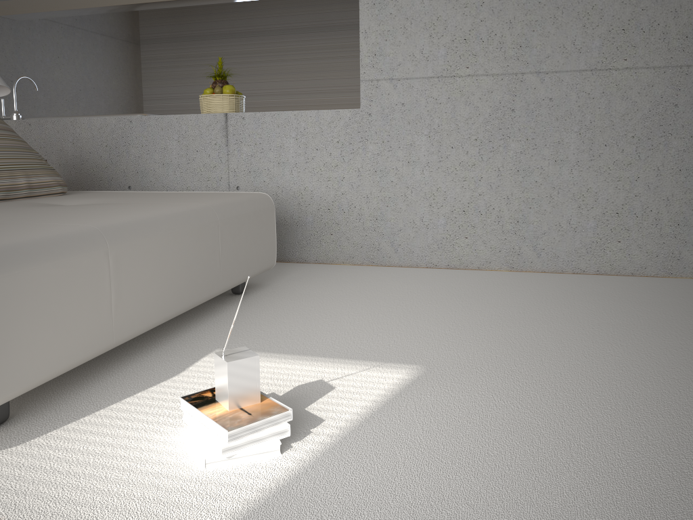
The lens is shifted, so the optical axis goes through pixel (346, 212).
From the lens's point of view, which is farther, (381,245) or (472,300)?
(381,245)

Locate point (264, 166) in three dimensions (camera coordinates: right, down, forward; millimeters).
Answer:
(-554, -309, 4028)

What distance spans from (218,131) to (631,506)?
3.40 m

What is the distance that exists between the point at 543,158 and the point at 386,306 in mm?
1410

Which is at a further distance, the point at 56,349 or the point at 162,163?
the point at 162,163

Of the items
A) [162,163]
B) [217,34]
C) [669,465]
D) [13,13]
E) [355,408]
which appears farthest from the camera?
[217,34]

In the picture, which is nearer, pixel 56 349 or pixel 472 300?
pixel 56 349

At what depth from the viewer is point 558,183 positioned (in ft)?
11.6

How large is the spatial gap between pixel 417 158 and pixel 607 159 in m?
1.10

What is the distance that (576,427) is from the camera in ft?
5.31

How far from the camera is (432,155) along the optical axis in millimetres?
3723

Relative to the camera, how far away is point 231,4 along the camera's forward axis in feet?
27.3

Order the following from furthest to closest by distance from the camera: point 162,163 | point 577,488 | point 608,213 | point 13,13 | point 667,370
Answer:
1. point 13,13
2. point 162,163
3. point 608,213
4. point 667,370
5. point 577,488

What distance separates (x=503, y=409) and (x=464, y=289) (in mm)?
1492

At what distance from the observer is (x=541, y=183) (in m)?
3.57

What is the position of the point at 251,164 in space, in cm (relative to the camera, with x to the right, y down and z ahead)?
(-64, -32, 405)

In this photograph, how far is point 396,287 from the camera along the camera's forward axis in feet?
10.8

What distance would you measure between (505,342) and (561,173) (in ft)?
5.10

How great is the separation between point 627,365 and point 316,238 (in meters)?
2.27

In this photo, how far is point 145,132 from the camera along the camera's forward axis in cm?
425

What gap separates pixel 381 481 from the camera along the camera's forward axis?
1373 mm

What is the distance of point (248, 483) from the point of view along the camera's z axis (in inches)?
53.9

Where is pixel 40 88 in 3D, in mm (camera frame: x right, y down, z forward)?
(-3538, -1432, 6928)
